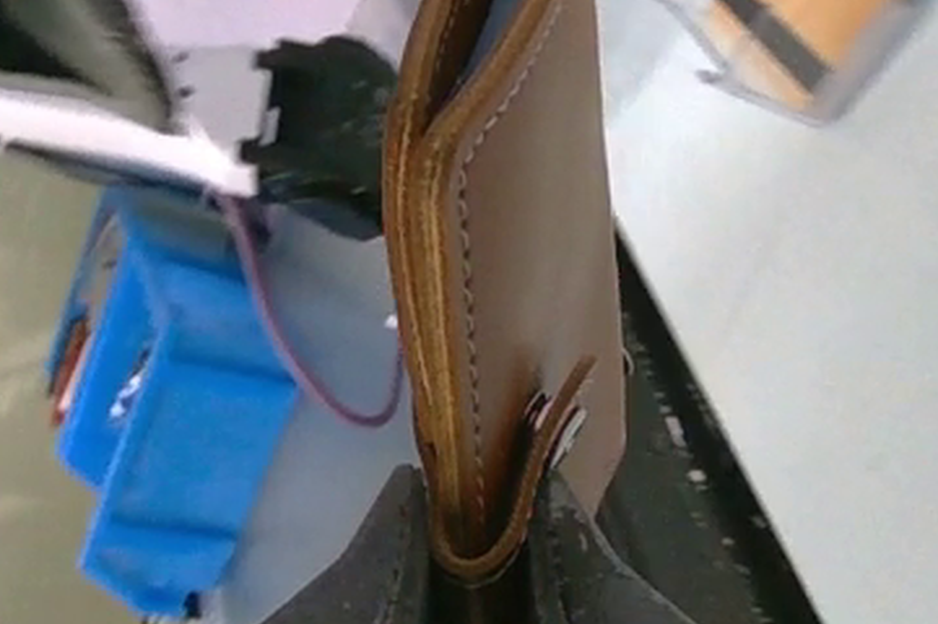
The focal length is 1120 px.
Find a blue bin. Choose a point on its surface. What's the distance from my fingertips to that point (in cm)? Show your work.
Where the fingertips would meet: at (485, 474), depth ≈ 14.9 cm
Blue bin: at (185, 391), depth ≈ 77.7 cm
Ahead = object depth - fingertip depth = 77.7 - 14.9 = 62.8 cm
Right of the fingertips ≈ -21.1 cm
Down from the fingertips ≈ 1.5 cm
Distance = √(ahead² + right² + down²) = √(62.8² + (-21.1)² + 1.5²) = 66.3 cm
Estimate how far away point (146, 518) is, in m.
0.81
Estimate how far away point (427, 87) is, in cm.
10.6
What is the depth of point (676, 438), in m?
0.48
